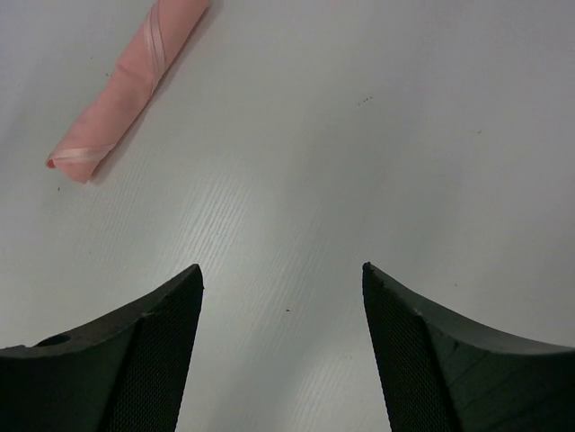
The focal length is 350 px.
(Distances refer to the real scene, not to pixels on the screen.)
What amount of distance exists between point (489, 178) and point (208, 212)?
26.3cm

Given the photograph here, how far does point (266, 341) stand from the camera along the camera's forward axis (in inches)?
13.39

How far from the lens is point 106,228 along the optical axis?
1.234 feet

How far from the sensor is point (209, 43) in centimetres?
36.0

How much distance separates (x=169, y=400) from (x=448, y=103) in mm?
319

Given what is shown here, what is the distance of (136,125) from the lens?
37.4cm

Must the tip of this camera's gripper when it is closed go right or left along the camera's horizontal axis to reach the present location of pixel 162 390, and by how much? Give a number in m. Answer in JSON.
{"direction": "left", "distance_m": 0.032}

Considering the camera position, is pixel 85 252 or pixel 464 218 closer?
pixel 464 218

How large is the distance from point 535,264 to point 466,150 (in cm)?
11.3

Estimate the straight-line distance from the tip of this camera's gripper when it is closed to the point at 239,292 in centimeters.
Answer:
20.9

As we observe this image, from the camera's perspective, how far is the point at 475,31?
0.31 meters

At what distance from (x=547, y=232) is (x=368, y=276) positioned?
24.8 cm

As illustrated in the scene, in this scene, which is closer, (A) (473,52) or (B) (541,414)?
(B) (541,414)

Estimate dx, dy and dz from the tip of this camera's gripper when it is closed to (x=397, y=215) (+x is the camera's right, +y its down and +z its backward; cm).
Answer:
(10.4, -2.2, -17.1)

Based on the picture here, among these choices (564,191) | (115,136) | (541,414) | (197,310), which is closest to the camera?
(541,414)

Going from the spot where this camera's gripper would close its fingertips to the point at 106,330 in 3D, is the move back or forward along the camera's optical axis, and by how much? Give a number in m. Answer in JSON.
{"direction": "back", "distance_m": 0.071}

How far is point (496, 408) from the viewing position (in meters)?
0.06

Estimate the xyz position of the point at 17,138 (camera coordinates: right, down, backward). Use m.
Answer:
(-0.308, -0.090, -0.399)

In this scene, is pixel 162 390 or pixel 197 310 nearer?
pixel 162 390

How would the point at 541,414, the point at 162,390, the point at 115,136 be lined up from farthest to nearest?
the point at 115,136, the point at 162,390, the point at 541,414

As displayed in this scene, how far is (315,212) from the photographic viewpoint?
0.34m

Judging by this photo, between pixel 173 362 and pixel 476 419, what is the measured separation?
8.1 cm

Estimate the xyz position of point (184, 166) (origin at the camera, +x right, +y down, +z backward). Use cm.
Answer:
(-10.4, -5.1, -36.1)

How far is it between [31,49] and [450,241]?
1.625ft

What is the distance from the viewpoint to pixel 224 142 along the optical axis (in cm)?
35.4

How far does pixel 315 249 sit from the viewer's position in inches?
13.13

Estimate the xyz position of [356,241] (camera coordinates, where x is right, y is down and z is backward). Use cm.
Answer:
(6.5, 2.3, -32.6)
